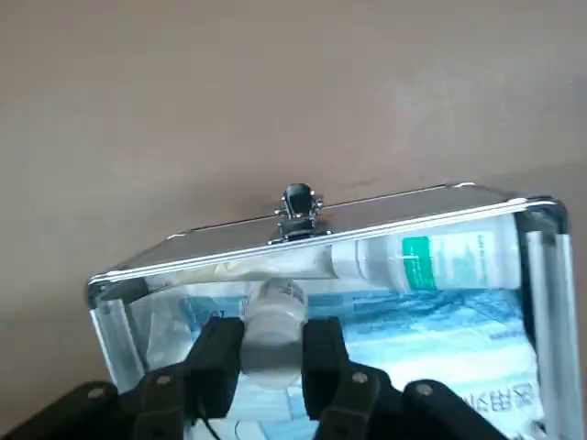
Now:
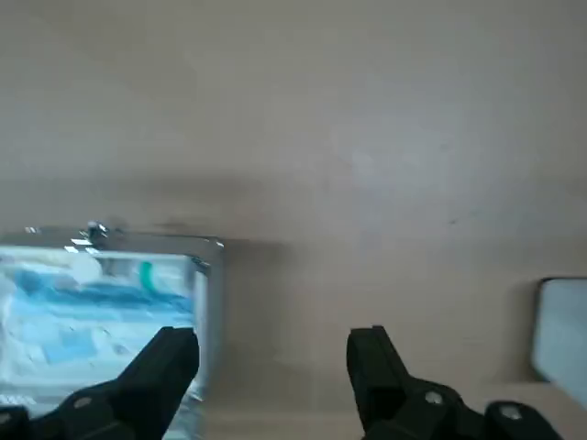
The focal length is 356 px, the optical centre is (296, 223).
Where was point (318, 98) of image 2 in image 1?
out of view
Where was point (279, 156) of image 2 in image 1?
[505, 19]
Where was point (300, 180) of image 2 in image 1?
[549, 52]
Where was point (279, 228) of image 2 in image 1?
[520, 146]
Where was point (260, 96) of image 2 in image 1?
out of view
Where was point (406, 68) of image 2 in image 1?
out of view
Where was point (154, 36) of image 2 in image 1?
out of view
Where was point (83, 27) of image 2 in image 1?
out of view
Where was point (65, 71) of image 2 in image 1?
out of view
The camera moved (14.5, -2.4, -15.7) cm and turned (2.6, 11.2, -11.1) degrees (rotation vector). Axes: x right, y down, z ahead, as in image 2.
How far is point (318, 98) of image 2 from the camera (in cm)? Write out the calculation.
Same point in image 1: out of view, so can't triangulate
Depth by eye ≈ 43.8 cm
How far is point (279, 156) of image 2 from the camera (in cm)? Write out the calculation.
Same point in image 1: (505, 19)
Lens distortion: small
Corrected for the turn = (505, 19) rotated by (-2.6, -11.2, 11.1) degrees = (446, 90)
Shift in x = 446 − 279 = 167 px
Pixels from centre = 446 − 296 = 150 px
Depth = (focal length × move right − pixels from centre × move ahead) / shift = (356 × 14.5 − 150 × (-15.7)) / 167 = (5162 − (-2355)) / 167 = 7517 / 167 = 45.0 cm
